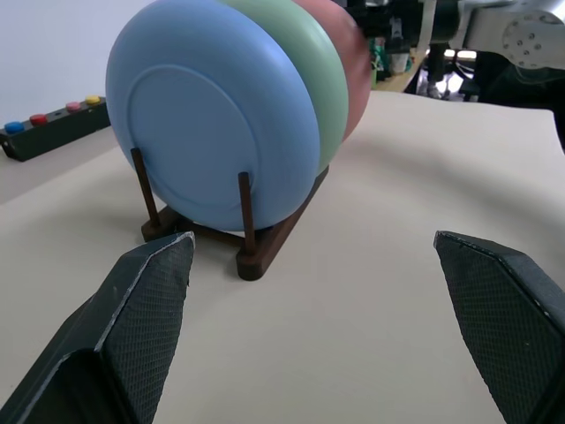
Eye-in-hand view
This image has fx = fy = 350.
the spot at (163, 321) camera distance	78 mm
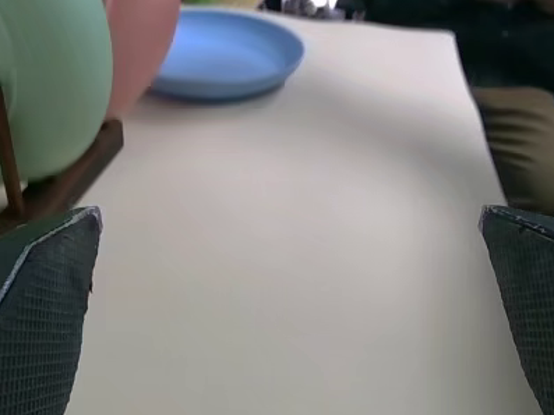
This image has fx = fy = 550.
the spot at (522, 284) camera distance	91 mm
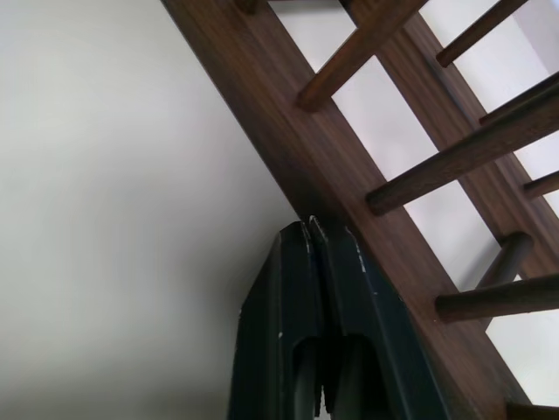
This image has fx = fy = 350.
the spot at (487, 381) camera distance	100 mm
